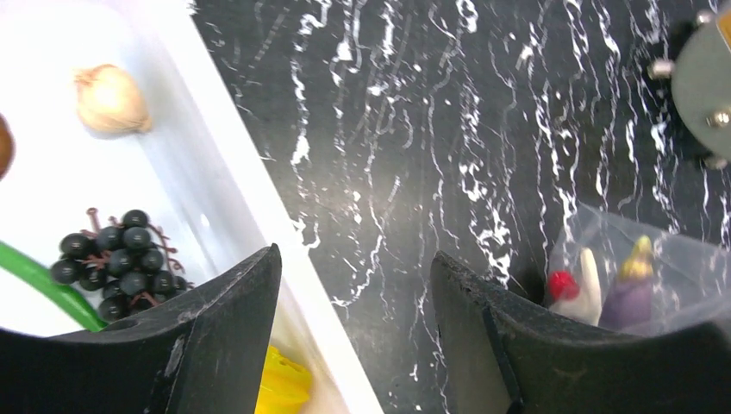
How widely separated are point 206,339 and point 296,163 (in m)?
0.27

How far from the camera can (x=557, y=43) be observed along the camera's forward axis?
0.45 meters

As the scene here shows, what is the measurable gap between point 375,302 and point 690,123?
1.549 ft

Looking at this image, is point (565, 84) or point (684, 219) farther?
point (684, 219)

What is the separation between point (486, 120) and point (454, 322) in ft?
1.14

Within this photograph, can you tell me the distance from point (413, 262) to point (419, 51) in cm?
22.1

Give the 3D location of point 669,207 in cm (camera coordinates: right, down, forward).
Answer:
(41.3, -0.4, 48.9)

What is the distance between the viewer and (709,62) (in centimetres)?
41.9

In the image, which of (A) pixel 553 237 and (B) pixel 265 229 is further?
(A) pixel 553 237

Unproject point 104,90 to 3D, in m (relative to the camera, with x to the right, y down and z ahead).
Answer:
(-0.183, -0.086, 0.265)

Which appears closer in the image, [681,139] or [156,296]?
[156,296]

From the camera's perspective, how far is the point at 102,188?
0.960 ft

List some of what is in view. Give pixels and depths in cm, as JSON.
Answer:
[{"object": "beige bulb", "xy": [110, 97], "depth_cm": 26.6}]

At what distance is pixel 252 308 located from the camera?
0.11m

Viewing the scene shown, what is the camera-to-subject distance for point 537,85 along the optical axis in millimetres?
436

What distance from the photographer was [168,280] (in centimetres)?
27.4

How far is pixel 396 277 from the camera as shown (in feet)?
1.20

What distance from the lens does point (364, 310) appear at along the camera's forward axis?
35.4 centimetres
